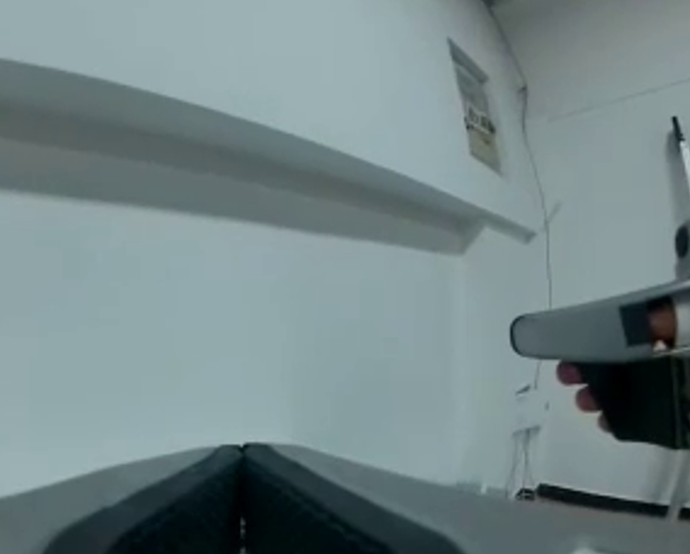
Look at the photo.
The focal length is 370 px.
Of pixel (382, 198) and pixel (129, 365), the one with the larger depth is pixel (382, 198).
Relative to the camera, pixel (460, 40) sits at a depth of one hundred fifty centimetres.
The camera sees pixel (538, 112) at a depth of one hundred ninety-eight centimetres.
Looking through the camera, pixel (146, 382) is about sixty centimetres away.
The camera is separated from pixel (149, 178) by sixty-three centimetres.
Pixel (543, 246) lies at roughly one hundred ninety-nine centimetres from the camera.
